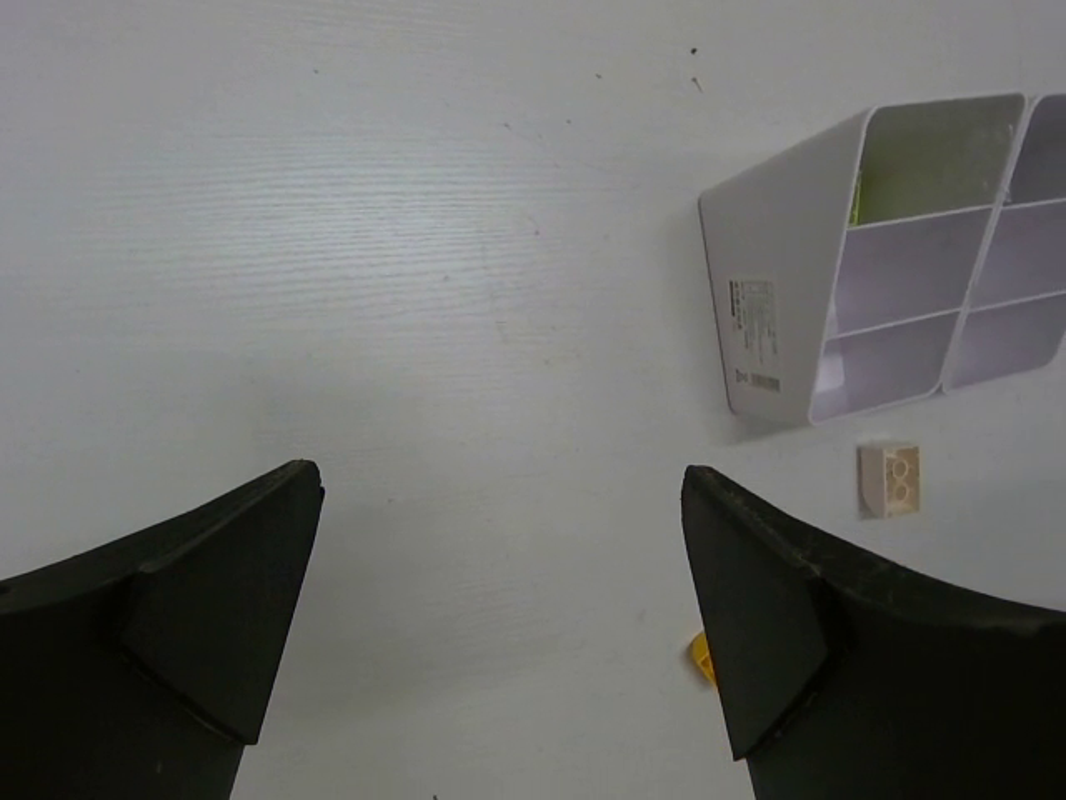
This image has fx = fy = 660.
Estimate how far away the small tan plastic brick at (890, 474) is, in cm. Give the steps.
Real size ≈ 5.1 cm
Edges: (890, 444), (890, 517)
Apparent size = 517 − 444 = 73 px
Distance from the camera = focal length × real size ÷ apparent size = 660 × 5.1 ÷ 73 = 46.1 cm
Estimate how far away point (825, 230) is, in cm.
30.2
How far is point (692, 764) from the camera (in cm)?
42.2
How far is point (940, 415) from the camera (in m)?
0.468
